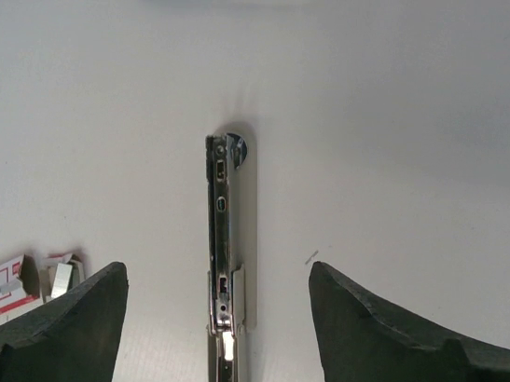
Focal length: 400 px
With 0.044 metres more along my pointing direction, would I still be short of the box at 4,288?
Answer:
yes
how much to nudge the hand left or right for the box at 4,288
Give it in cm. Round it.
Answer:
left: 19 centimetres
